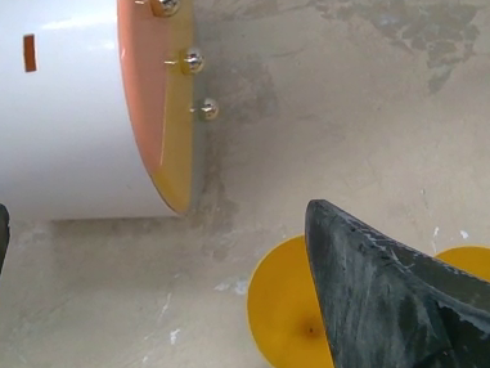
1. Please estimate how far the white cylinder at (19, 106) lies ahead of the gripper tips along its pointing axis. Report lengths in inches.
about 5.1 inches
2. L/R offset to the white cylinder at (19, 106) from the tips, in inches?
left: 3.5 inches
